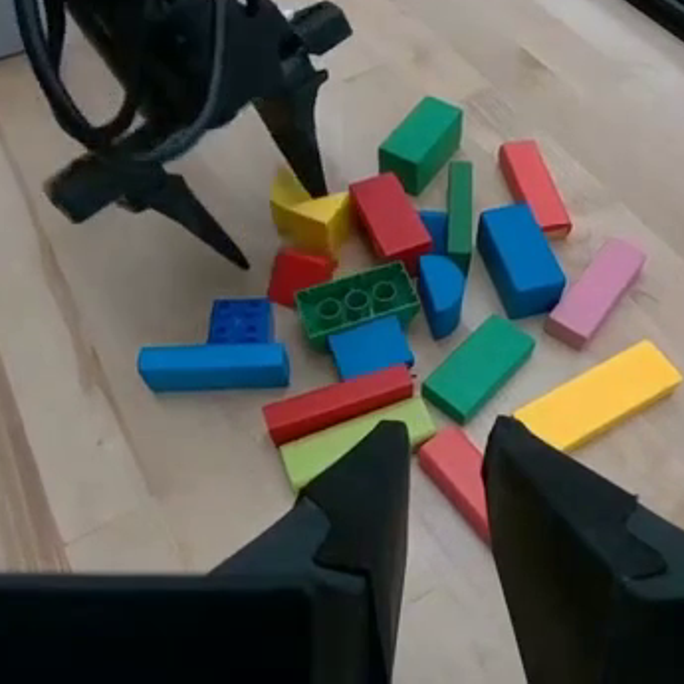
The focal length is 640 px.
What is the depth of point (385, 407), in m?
0.327
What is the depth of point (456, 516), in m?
0.312
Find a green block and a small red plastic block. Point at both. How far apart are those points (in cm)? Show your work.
Green block: at (482, 363), depth: about 34.2 cm
Small red plastic block: at (391, 219), depth: about 37.6 cm
Difference in the image plane: about 9.6 cm
Depth difference = 37.6 - 34.2 = 3.4 cm
Total distance = sqrt(difference in the image plane^2 + depth difference^2) = sqrt(9.6^2 + 3.4^2) = 10.2 cm
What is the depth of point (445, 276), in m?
0.352
